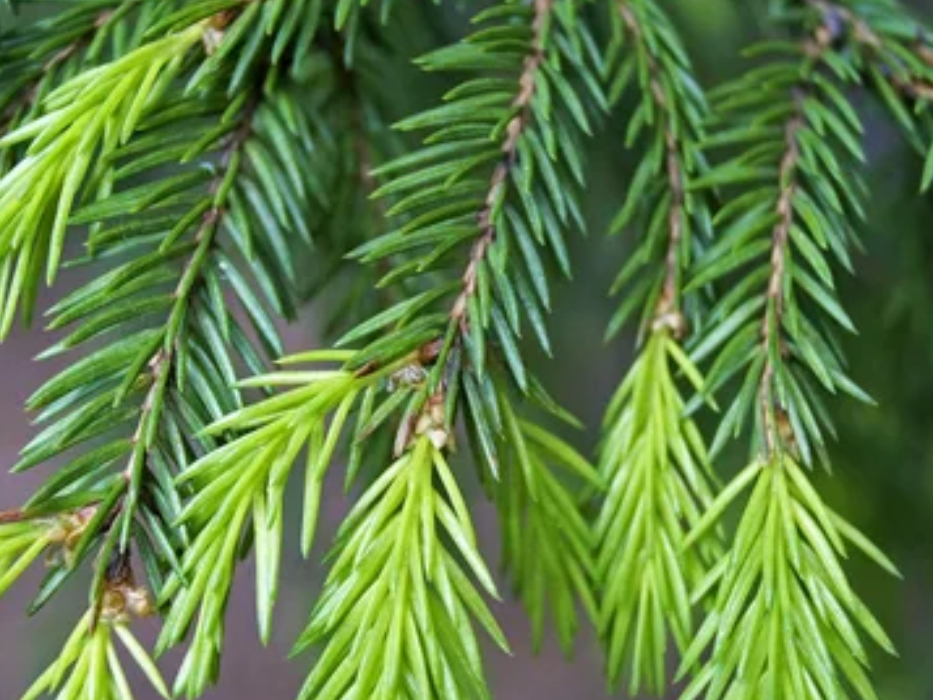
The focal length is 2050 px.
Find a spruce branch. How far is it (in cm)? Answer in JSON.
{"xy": [179, 306], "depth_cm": 22.6}
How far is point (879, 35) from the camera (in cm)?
25.5
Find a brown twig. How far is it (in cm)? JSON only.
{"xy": [780, 241], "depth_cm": 23.6}
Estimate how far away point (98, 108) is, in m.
0.226
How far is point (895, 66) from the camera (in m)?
0.252
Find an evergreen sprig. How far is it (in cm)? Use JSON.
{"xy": [395, 693], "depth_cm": 21.2}
